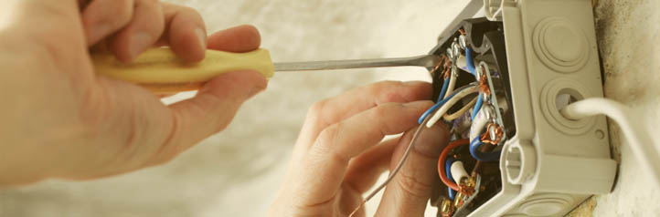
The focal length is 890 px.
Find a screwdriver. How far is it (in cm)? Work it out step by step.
Pixel: (215, 64)
Edges: (97, 69), (437, 61)
Apparent size = √((437 - 97)² + (69 - 61)²) = 340 px
Real size ≈ 15.7 cm
Depth = focal length · real size / apparent size = 890 · 15.7 / 340 = 41.1 cm
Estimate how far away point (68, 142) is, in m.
0.357
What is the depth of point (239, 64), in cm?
42.9
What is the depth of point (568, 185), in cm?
43.2
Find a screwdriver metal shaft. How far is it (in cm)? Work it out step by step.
Pixel: (360, 64)
Edges: (276, 67), (439, 60)
Apparent size = √((439 - 276)² + (67 - 60)²) = 163 px
Real size ≈ 9.7 cm
Depth = focal length · real size / apparent size = 890 · 9.7 / 163 = 53.0 cm
